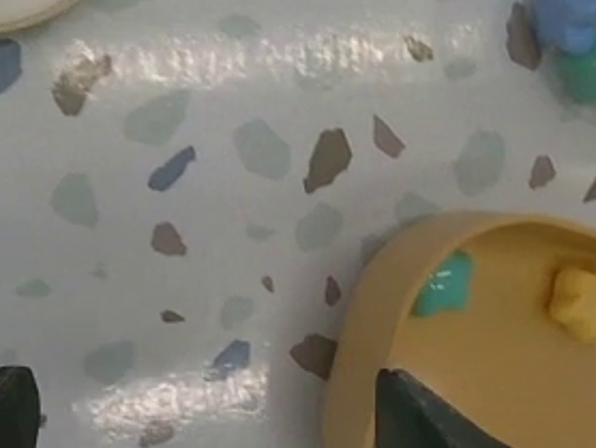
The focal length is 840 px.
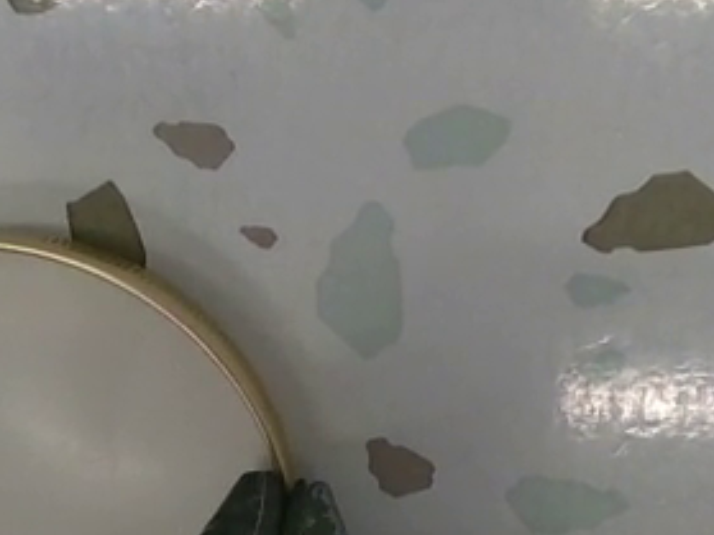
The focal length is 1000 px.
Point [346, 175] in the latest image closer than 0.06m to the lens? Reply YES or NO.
NO

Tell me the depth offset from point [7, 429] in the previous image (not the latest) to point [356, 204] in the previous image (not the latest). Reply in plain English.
The extra depth of point [356, 204] in the previous image (not the latest) over point [7, 429] in the previous image (not the latest) is 0.128m.

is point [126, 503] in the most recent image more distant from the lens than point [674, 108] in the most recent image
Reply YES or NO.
YES

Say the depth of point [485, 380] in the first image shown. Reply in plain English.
Relative to the camera, point [485, 380] in the first image shown sits at a depth of 0.263m.

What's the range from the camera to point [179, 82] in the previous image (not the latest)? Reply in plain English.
Point [179, 82] in the previous image (not the latest) sits 0.232m from the camera.

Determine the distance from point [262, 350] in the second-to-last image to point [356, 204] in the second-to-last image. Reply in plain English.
Between point [262, 350] in the second-to-last image and point [356, 204] in the second-to-last image, the distance is 0.051m.

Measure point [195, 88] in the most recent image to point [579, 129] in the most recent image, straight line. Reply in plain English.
The Euclidean distance from point [195, 88] in the most recent image to point [579, 129] in the most recent image measures 0.052m.

